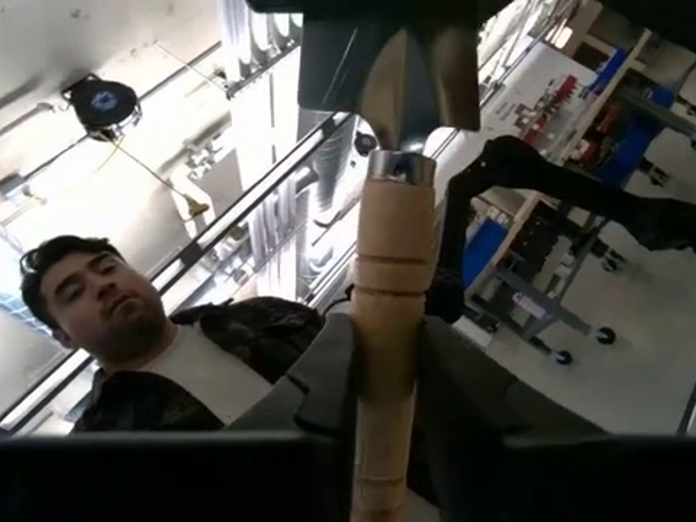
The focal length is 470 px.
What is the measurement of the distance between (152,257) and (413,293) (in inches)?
127.14

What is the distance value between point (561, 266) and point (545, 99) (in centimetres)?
208.5

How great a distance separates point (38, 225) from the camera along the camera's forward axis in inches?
89.29

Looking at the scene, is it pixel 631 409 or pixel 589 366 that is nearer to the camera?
pixel 631 409

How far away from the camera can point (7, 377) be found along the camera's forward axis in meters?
2.576

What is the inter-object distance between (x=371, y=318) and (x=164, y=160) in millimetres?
2917

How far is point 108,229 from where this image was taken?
8.629 ft

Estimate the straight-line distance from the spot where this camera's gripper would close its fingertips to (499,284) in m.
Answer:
4.038

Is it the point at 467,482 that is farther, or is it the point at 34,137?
the point at 34,137

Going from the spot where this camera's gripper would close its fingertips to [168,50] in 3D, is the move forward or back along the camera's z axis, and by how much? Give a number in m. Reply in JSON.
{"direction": "forward", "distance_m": 2.323}

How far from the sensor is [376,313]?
98 millimetres

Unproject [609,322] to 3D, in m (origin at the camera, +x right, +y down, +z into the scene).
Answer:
(1.946, 0.457, 3.504)

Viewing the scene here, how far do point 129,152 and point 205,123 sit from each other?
528 millimetres

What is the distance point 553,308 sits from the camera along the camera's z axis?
3.468 metres

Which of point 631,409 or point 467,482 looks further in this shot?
point 631,409

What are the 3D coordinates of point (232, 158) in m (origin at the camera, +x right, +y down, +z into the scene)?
(-0.759, -0.674, 3.093)

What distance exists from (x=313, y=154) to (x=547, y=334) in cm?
277.9

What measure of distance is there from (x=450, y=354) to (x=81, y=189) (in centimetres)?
269.2

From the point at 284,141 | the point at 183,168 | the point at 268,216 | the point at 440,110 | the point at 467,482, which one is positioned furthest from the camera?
the point at 268,216

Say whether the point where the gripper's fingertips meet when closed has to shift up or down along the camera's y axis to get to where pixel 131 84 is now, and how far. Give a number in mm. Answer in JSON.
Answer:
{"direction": "up", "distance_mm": 913}

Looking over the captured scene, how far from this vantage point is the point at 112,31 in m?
2.096

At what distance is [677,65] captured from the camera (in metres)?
4.514

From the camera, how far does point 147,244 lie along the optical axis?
2960 mm

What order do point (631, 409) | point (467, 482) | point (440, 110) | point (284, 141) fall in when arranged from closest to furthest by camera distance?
point (467, 482) < point (440, 110) < point (631, 409) < point (284, 141)

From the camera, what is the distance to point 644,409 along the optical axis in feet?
7.869

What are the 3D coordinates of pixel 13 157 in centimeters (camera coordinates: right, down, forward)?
(-147.8, -45.9, 205.3)

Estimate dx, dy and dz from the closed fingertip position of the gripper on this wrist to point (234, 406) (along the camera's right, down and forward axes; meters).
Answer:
(-0.153, 0.166, 0.484)
